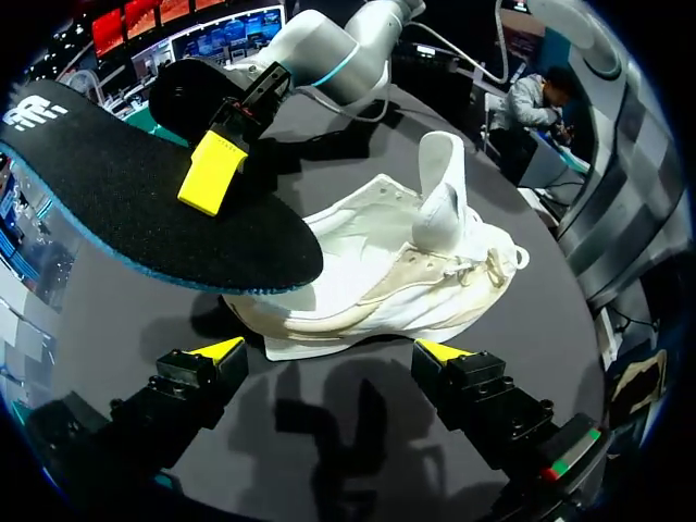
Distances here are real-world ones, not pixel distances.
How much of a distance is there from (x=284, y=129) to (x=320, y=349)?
0.46 meters

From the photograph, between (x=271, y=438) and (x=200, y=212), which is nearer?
(x=200, y=212)

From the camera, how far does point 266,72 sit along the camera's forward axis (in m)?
0.12

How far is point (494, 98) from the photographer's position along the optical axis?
0.99 meters

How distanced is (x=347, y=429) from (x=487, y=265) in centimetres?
18.7

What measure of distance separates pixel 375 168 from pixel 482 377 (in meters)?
0.35

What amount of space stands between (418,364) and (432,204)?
7.8cm

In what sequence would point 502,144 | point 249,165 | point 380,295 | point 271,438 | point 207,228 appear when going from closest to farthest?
point 207,228, point 380,295, point 271,438, point 249,165, point 502,144

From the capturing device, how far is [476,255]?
14.8cm

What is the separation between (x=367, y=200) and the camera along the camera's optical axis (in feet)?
0.52

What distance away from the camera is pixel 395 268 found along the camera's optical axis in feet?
0.40

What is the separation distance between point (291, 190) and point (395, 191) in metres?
0.21

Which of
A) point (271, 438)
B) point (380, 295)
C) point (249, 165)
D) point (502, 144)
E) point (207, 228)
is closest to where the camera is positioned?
point (207, 228)

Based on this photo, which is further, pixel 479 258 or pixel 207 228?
pixel 479 258

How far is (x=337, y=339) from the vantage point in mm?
173

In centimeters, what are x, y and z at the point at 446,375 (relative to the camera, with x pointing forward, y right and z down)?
(7.3, 4.0, 4.4)

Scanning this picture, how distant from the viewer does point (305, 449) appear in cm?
14.7

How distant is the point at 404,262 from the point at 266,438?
18.7cm

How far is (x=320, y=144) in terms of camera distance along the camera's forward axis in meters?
0.40

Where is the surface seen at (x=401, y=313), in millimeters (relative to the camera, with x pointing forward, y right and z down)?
(146, 40, 35)

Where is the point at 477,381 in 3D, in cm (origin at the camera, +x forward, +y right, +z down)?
(6.1, 4.7, 4.2)

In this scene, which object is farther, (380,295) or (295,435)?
(295,435)

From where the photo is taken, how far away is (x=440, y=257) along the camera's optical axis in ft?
0.43
